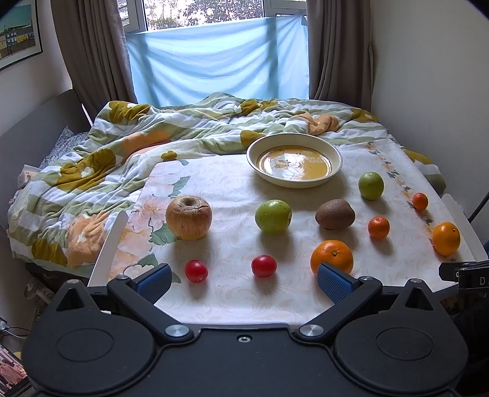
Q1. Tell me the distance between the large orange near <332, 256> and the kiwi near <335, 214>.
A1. ~8.5 centimetres.

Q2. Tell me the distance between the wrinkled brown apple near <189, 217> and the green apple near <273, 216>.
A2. ~11.8 centimetres.

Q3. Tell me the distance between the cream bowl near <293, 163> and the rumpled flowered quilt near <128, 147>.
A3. ~80.3 centimetres.

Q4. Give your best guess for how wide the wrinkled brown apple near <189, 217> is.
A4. ~6.9 centimetres.

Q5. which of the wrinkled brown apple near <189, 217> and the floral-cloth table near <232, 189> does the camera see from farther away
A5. The floral-cloth table.

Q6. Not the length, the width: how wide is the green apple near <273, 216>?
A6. ~5.3 centimetres.

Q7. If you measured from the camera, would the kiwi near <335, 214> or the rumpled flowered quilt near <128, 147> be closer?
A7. The kiwi.

